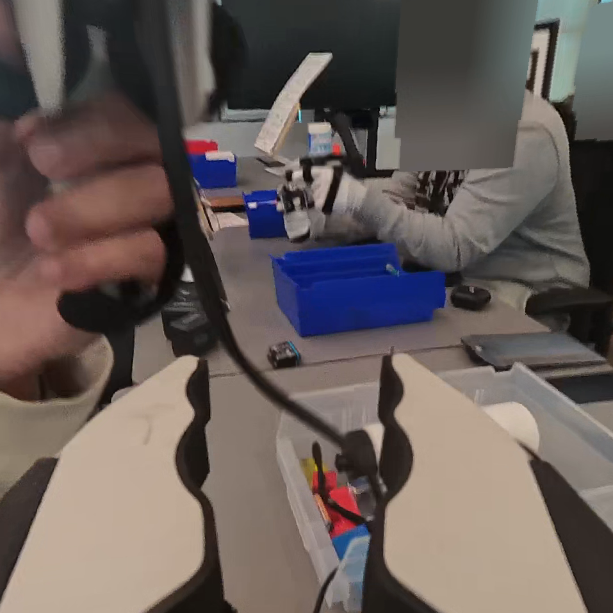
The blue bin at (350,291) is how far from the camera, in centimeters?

I'd estimate 93.5 cm.

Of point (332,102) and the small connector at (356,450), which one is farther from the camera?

The farther one is point (332,102).

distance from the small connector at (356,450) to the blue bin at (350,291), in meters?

Somewhere around 0.456 m.

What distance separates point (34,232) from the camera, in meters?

It's roughly 0.184 m from the lens.

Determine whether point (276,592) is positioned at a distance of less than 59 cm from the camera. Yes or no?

Yes

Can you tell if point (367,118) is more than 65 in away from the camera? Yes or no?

Yes

